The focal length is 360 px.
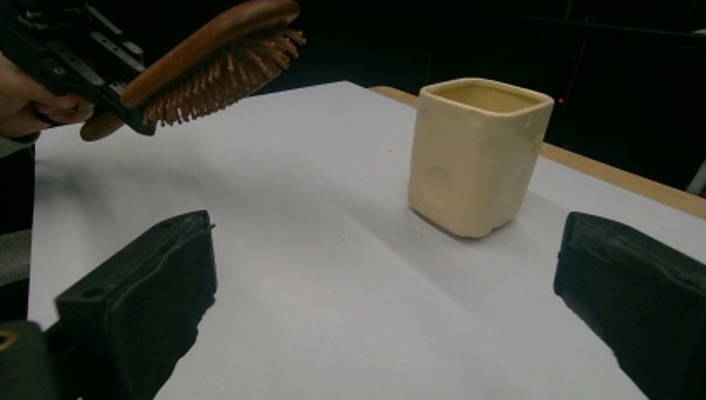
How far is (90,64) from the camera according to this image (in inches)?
11.81

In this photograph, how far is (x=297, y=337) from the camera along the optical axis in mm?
219

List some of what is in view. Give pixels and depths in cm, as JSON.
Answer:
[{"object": "cup", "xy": [477, 154], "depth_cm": 25.4}, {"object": "hairbrush", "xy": [207, 57], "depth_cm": 21.9}]

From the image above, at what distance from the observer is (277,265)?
0.271 metres

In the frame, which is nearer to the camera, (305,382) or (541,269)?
(305,382)

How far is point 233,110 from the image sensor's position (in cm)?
55.3

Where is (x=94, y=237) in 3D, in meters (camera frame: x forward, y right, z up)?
(0.293, -0.210, -0.031)

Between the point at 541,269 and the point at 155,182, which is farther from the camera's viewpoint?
the point at 155,182

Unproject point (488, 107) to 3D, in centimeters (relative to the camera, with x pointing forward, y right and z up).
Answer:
(31.6, 11.9, 8.1)

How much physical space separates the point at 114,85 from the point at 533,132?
314 millimetres

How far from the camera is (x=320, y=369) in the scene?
0.662ft

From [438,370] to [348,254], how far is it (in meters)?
0.111

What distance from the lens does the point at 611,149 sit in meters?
1.489

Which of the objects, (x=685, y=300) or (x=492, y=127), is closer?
(x=685, y=300)

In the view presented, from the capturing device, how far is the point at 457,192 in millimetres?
278

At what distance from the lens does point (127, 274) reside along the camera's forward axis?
6.1 cm

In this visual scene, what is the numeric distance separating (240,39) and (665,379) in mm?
230
